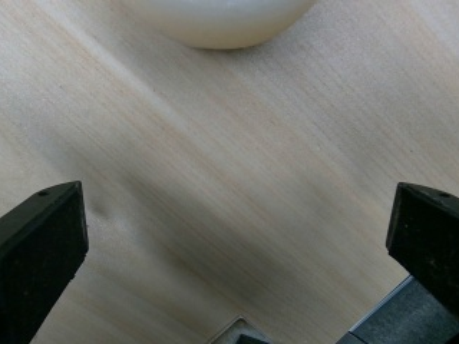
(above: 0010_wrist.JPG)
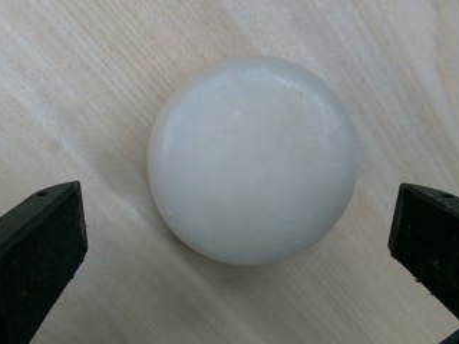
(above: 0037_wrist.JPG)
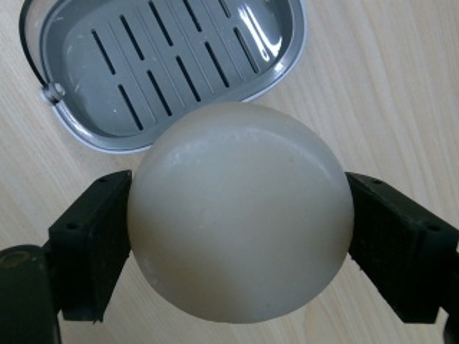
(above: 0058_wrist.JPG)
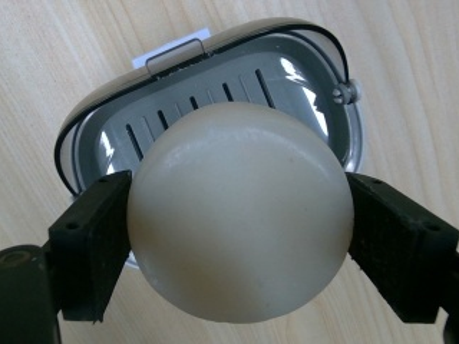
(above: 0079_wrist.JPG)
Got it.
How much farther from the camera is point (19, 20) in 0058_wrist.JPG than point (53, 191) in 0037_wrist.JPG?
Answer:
9.4 centimeters.
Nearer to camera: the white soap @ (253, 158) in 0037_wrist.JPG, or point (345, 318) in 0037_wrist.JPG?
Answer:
The white soap @ (253, 158) in 0037_wrist.JPG.
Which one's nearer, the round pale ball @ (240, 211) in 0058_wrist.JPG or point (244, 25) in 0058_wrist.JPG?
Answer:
The round pale ball @ (240, 211) in 0058_wrist.JPG.
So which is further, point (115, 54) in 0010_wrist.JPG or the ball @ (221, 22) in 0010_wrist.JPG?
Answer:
Point (115, 54) in 0010_wrist.JPG.
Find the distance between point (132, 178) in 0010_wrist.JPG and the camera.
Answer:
Approximately 11.0 centimeters.
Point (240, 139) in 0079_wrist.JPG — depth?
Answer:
Approximately 7.2 centimeters.
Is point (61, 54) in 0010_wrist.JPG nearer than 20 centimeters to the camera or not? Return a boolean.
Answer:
True
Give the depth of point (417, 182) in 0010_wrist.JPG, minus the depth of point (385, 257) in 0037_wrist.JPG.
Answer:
-2.2 centimeters.
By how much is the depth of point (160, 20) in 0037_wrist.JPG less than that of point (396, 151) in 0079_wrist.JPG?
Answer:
8.5 centimeters.
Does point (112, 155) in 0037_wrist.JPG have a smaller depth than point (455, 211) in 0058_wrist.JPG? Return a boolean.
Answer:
True
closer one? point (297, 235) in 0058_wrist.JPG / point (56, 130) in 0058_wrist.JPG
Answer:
Point (297, 235) in 0058_wrist.JPG.
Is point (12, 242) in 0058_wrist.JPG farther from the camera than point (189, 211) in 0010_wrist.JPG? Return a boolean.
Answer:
True
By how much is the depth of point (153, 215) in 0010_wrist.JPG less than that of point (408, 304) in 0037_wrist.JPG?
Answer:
3.8 centimeters.
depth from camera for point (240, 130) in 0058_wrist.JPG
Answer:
Approximately 7.3 centimeters.
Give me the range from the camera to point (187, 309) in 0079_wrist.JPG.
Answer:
Approximately 8.2 centimeters.
